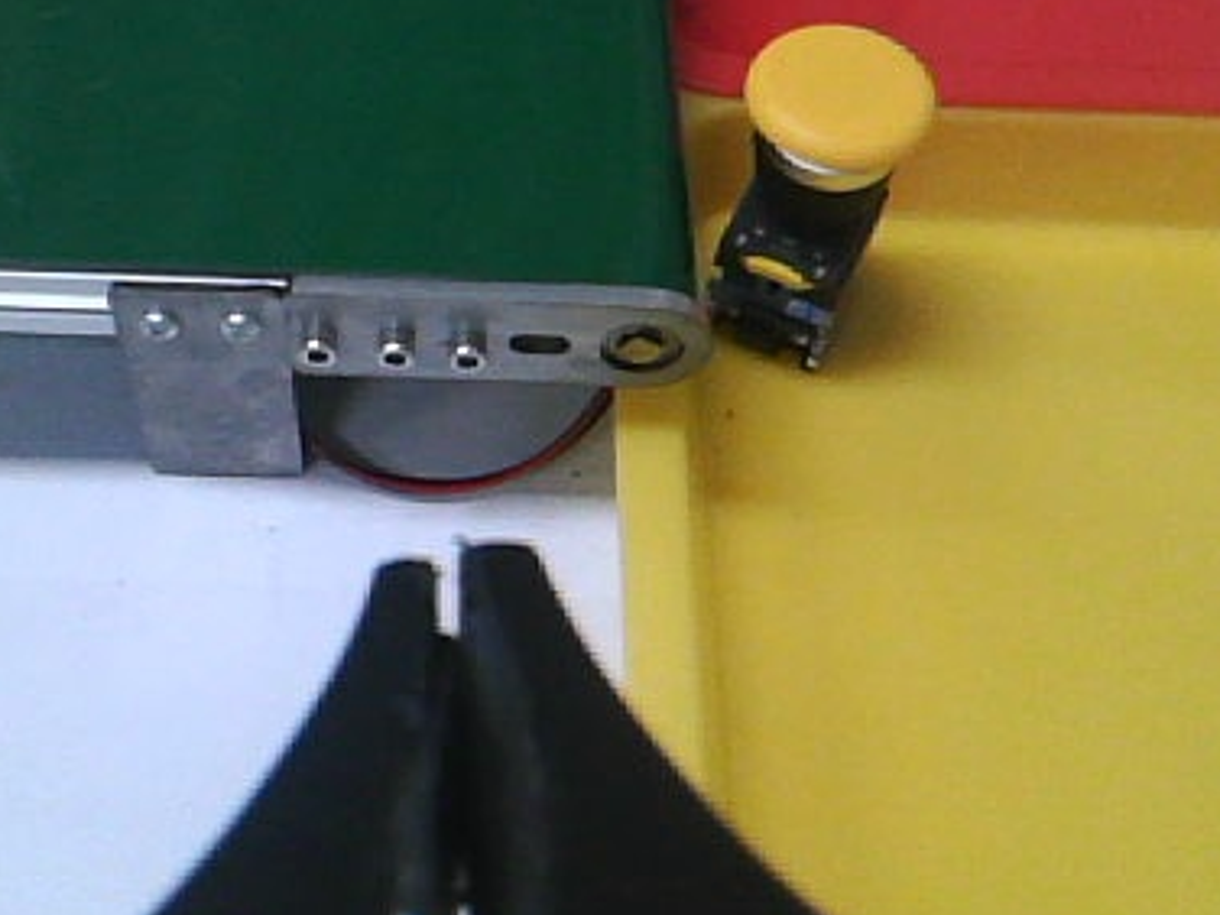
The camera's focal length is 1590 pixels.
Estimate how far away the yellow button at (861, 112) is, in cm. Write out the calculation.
Real size: about 3.6 cm
Opposite edges: (772, 43), (910, 151)
Size in the image = sqrt((910 - 772)^2 + (151 - 43)^2) = 175 px
Depth = focal length * real size / size in the image = 1590 * 3.6 / 175 = 32.7 cm
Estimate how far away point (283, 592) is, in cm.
33.6
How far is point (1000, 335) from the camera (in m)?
0.377
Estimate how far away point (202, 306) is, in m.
0.302
